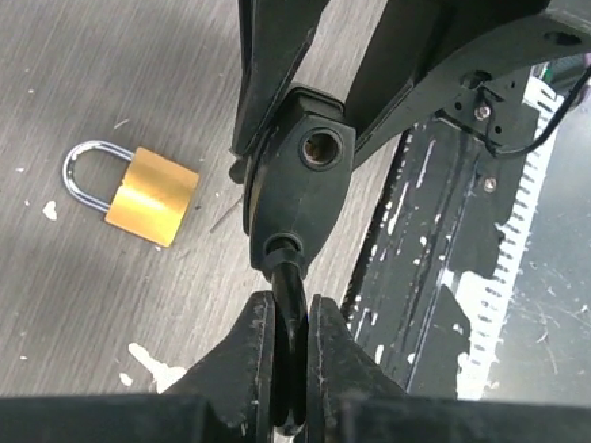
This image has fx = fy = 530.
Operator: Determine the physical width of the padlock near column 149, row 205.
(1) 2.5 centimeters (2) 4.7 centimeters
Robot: 2
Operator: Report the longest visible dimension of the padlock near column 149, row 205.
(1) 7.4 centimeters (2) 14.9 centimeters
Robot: 1
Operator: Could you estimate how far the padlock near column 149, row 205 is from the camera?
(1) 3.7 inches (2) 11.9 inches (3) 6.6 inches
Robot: 2
